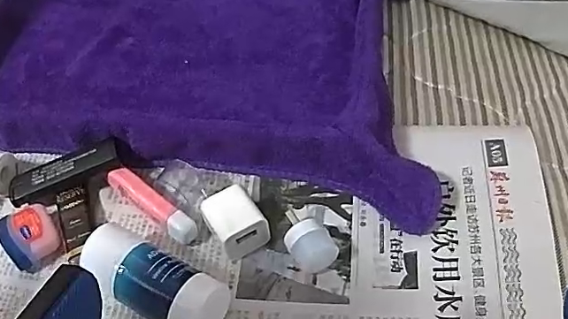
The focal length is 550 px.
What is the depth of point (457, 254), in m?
0.286
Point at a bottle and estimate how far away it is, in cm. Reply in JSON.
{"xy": [157, 285], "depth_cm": 24.0}
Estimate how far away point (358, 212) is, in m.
0.309
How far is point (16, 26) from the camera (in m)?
0.419
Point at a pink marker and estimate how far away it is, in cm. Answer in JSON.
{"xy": [177, 222], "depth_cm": 28.7}
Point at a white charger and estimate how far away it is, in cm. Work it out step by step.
Pixel: (231, 214)
Edge pixels: (218, 192), (254, 250)
Span in the image = √((254 − 218)² + (250 − 192)²) = 68 px
True span ≈ 3.7 cm
Distance = focal length × true span ÷ span in the image = 550 × 3.7 ÷ 68 = 29.9 cm
